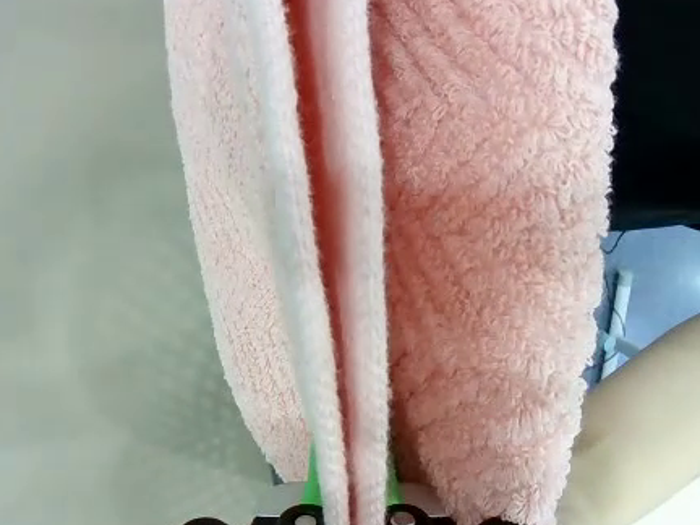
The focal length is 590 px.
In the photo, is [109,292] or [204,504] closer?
[109,292]

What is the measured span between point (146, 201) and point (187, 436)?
0.25 m

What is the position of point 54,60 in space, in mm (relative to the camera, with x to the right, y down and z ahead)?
(-258, -182, 453)

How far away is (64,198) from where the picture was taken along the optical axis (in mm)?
485

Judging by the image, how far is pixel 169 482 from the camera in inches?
22.99

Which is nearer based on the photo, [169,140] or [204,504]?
[169,140]

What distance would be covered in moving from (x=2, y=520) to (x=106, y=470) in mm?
145

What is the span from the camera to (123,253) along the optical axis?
1.693 ft

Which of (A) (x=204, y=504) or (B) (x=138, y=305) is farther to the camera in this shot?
(A) (x=204, y=504)

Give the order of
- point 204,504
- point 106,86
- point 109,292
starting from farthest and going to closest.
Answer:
1. point 204,504
2. point 109,292
3. point 106,86

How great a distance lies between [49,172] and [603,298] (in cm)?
191.7

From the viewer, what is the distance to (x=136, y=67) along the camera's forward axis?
1.578ft

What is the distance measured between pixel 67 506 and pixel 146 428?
0.445 ft

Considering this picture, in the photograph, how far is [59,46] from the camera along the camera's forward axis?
45.2cm

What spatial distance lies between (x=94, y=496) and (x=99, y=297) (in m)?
0.23

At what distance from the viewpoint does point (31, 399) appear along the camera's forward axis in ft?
1.68

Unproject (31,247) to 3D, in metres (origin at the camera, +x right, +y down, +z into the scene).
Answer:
(-0.289, -0.017, 0.483)

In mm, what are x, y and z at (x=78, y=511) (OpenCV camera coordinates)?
(-296, 269, 554)

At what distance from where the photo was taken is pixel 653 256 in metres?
2.01

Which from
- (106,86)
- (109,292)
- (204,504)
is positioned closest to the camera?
(106,86)

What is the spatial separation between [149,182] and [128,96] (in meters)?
0.08

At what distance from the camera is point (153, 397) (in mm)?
557

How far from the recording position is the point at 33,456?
52.3 cm
